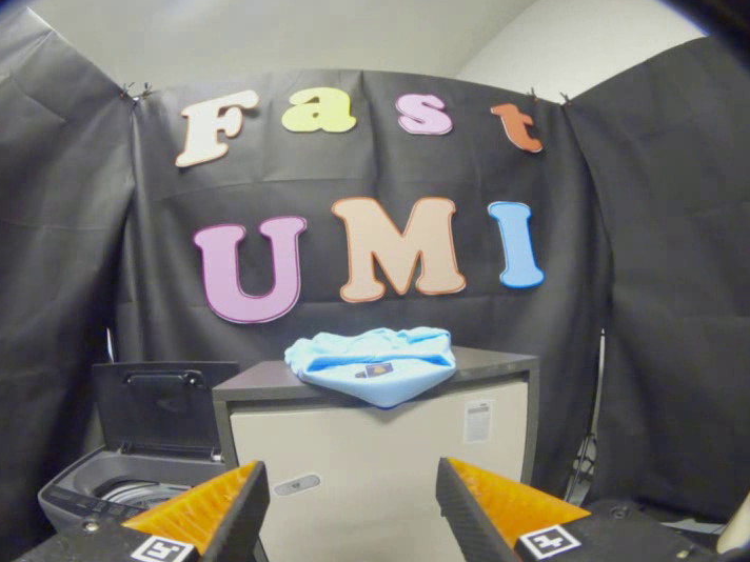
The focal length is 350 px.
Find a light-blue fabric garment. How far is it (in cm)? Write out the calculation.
Position in the image: (381, 365)
Opposite edges: (293, 370), (455, 366)
Apparent size = sqrt((455 - 293)^2 + (370 - 366)^2) = 162 px
True size: about 16.8 cm
Depth = focal length * true size / apparent size = 350 * 16.8 / 162 = 36.3 cm
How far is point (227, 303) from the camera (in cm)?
82.2
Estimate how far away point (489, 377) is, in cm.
37.8
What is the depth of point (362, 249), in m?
0.831
